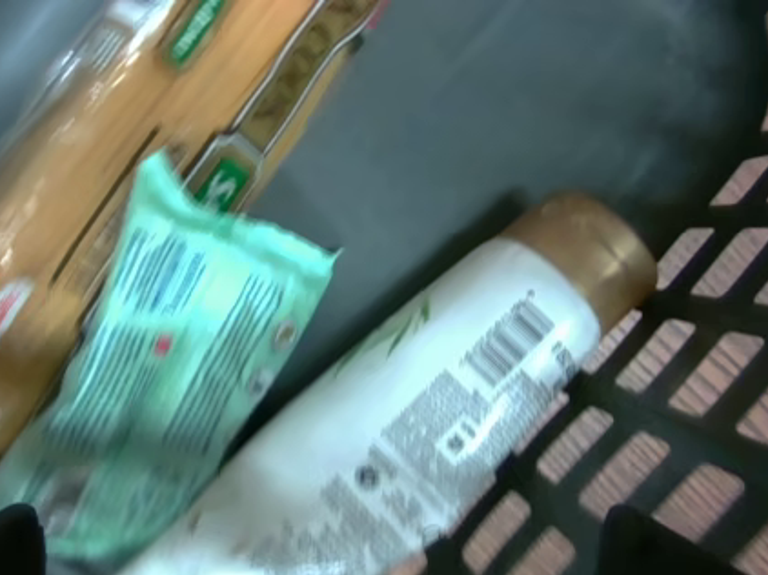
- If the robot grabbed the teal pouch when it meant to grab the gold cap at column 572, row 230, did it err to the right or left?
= left
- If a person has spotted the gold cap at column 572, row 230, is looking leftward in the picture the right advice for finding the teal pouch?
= yes
